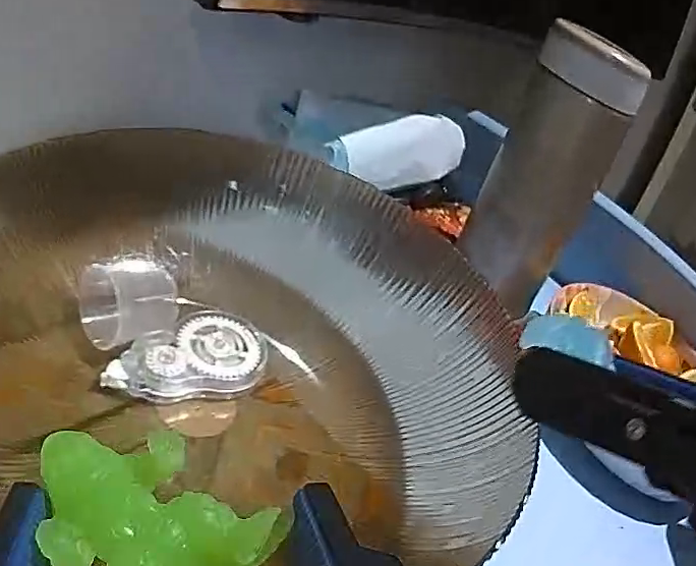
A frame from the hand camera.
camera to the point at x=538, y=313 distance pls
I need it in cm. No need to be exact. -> The point at x=538, y=313 sits about 44cm away.
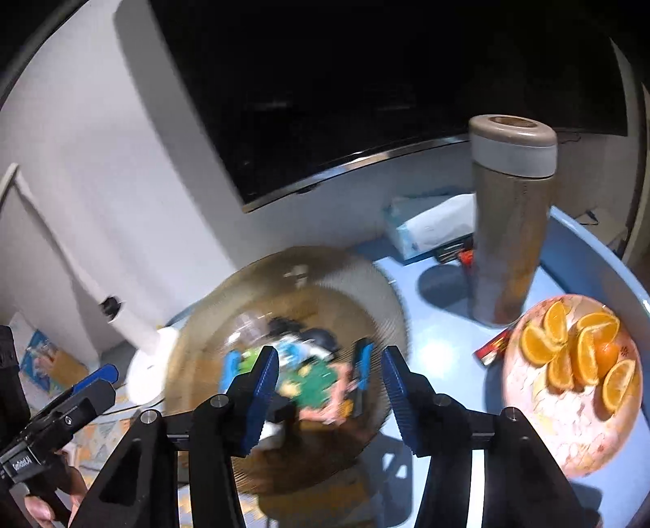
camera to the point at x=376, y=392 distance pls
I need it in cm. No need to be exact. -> The point at x=376, y=392 sits about 20cm away.
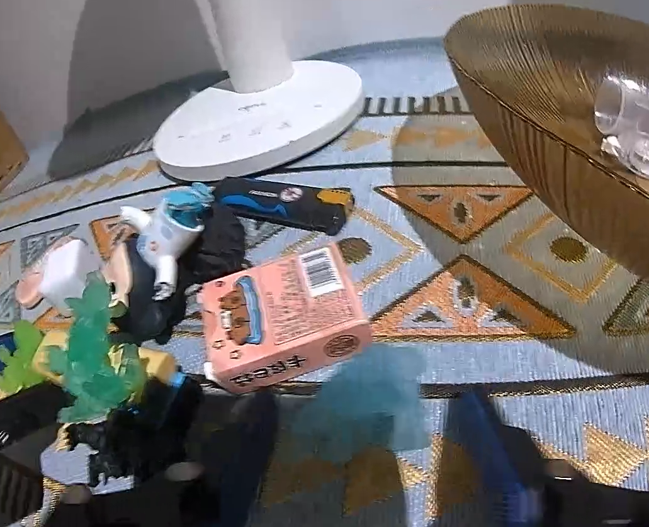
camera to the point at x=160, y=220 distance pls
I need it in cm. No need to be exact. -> The point at x=160, y=220 sits about 14cm away.
